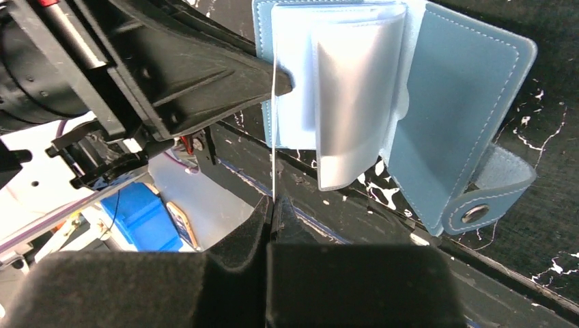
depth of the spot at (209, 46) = 6.1 in
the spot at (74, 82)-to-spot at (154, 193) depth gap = 25.9 in
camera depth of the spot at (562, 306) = 7.3 in
